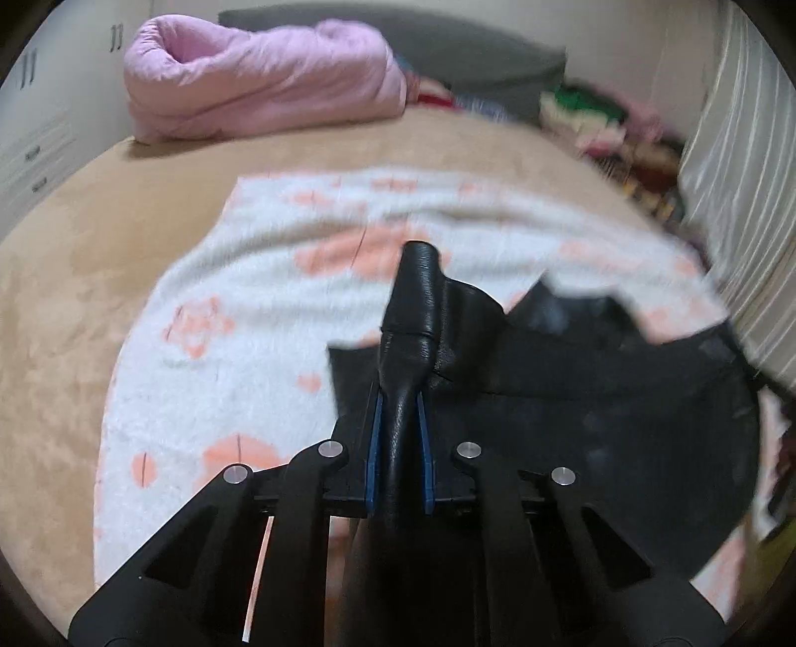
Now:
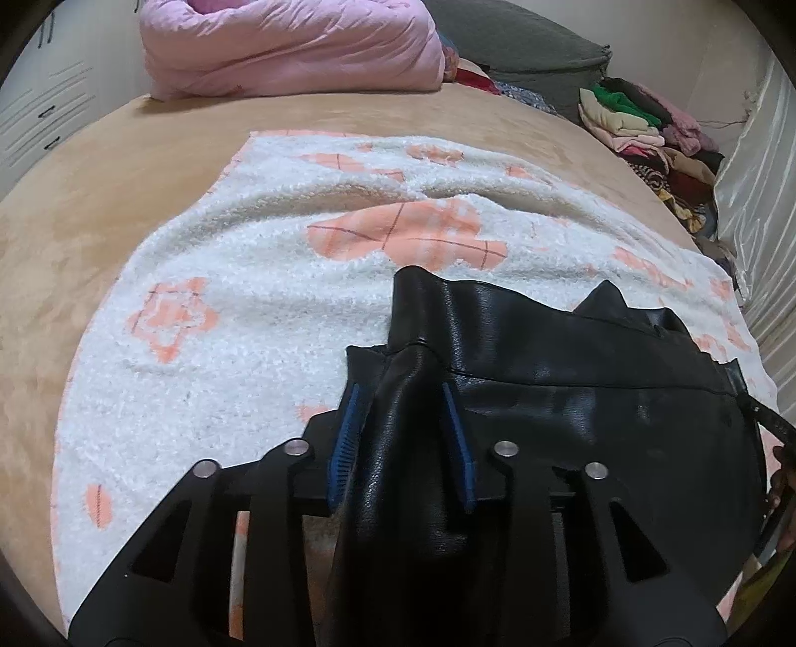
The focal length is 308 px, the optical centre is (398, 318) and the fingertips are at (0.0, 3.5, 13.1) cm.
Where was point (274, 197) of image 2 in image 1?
[267, 232]
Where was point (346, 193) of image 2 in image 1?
[321, 225]
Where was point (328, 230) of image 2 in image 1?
[310, 254]
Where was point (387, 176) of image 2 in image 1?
[352, 208]
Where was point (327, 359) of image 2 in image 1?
[315, 344]
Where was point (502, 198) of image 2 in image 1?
[451, 214]
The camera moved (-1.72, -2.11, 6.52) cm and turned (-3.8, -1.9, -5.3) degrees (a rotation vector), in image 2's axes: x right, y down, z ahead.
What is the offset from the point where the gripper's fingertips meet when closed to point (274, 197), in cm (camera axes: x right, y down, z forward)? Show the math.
Same point in image 1: (267, 232)
Lens distortion: too large to triangulate
Depth: about 20.7 cm
Right of the camera: about -9.4 cm
Down from the camera: about -9.1 cm
From the fingertips = (right, down, depth) - fingertips = (-9.4, -9.1, 20.7) - (0.0, 3.5, 13.1) = (-9.4, -12.6, 7.6) cm
Between the fingers? no
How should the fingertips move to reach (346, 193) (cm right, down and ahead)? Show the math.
Same point in image 1: (321, 225)
Lens distortion: small
With the camera's turn undone = (321, 225) rotated by (3.8, 1.9, 5.3) degrees = (340, 197)
Parallax in x = 340 - 346 = -6 px, too small to triangulate
Depth: about 22.1 cm
Right of the camera: about -4.0 cm
Down from the camera: about -9.6 cm
From the fingertips = (right, down, depth) - fingertips = (-4.0, -9.6, 22.1) - (0.0, 3.5, 13.1) = (-4.0, -13.1, 9.0) cm
Between the fingers? no
